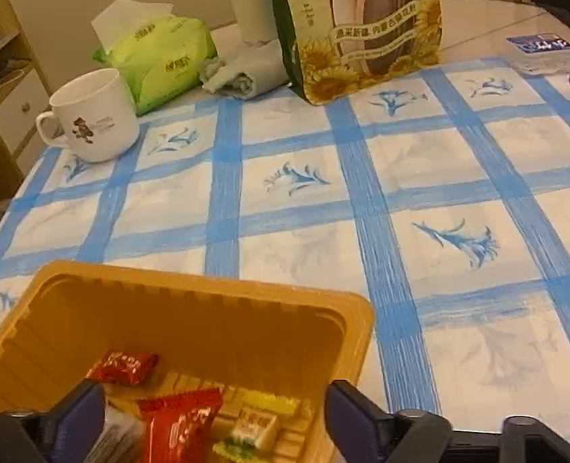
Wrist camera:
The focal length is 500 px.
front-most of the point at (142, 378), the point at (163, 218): the point at (142, 378)
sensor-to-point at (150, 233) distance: 41 centimetres
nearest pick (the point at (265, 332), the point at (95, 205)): the point at (265, 332)
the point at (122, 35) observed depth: 58 centimetres
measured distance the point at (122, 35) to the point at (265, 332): 48 centimetres
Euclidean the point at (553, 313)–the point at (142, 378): 26 centimetres
